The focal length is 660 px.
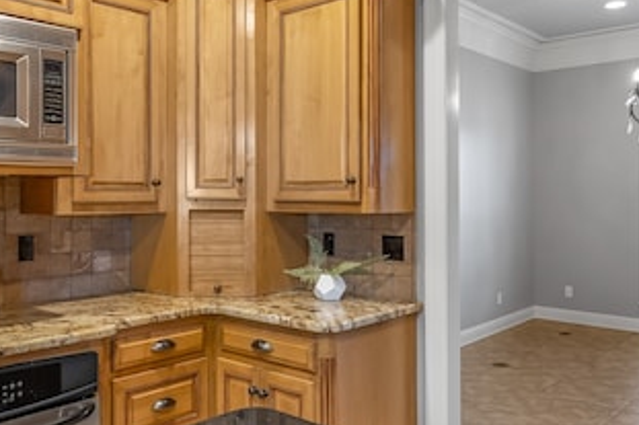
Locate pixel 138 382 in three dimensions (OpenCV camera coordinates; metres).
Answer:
(-0.72, 0.67, 2.54)

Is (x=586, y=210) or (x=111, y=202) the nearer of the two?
(x=111, y=202)

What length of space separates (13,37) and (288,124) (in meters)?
1.25

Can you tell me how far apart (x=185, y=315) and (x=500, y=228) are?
4672 mm

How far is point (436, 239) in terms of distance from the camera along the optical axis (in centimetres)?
299

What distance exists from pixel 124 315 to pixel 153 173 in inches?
28.4

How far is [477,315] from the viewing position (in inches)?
251

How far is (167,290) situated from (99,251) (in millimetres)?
389

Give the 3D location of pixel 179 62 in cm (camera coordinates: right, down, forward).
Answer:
(-66, -70, 303)

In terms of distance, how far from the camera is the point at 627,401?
15.1ft

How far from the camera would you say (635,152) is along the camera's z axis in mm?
6688

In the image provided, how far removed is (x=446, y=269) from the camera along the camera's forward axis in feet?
9.78

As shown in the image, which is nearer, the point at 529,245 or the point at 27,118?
the point at 27,118

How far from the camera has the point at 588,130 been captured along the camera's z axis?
6989 mm

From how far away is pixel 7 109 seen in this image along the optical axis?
2.21m

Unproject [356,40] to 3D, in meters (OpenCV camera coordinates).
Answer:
(0.15, -0.73, 2.81)

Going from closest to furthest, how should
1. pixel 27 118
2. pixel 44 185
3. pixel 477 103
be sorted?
pixel 27 118 → pixel 44 185 → pixel 477 103

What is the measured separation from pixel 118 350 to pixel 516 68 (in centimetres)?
572

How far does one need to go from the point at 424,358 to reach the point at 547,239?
15.4 ft

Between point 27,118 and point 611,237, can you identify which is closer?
point 27,118

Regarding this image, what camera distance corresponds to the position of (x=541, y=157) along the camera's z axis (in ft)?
24.0

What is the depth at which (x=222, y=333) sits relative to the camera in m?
2.85

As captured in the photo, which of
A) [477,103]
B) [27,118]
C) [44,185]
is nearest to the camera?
[27,118]
